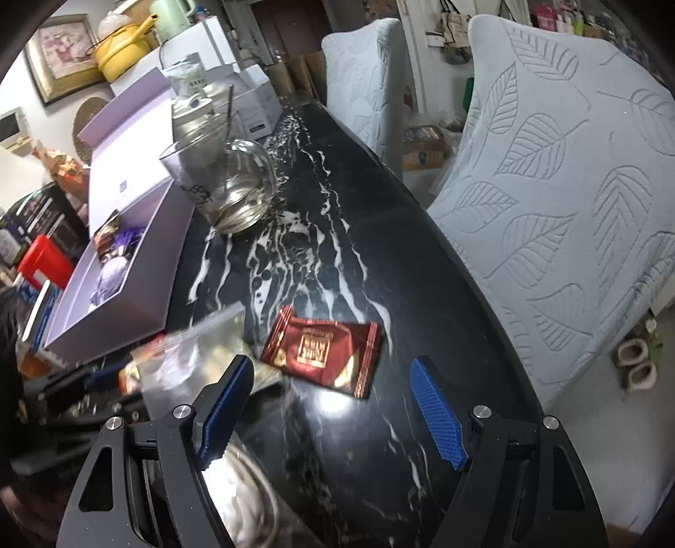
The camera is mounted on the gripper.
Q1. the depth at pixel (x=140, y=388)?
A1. 12 centimetres

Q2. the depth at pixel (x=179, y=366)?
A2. 13 centimetres

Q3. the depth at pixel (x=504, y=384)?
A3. 11 centimetres

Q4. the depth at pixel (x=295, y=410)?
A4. 13 centimetres

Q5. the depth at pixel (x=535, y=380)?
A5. 27 centimetres

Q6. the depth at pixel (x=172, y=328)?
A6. 20 centimetres

